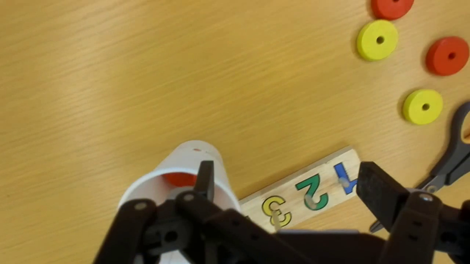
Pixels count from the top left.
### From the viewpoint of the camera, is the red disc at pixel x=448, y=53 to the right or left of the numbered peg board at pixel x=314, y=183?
Right

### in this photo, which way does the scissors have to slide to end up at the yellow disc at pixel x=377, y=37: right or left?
Left

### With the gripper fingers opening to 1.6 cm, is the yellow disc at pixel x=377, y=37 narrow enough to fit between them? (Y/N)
N

